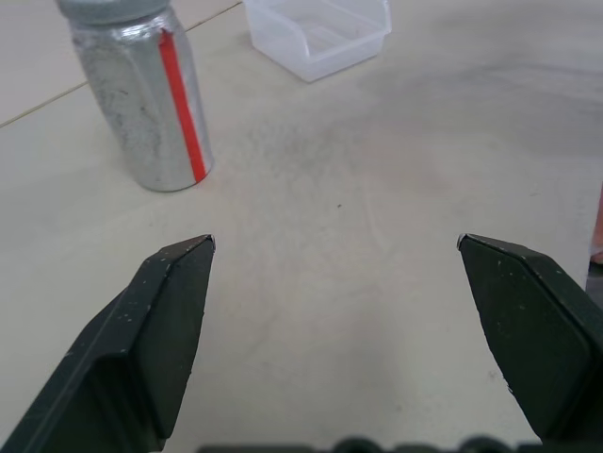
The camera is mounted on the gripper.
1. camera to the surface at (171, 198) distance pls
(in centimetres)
20.7 cm.
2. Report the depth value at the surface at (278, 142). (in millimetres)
240 mm.
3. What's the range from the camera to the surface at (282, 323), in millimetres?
159 mm.
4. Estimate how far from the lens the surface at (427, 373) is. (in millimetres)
141 mm.
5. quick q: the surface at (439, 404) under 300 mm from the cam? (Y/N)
Y.
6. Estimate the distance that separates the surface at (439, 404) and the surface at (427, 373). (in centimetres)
1.2 cm.
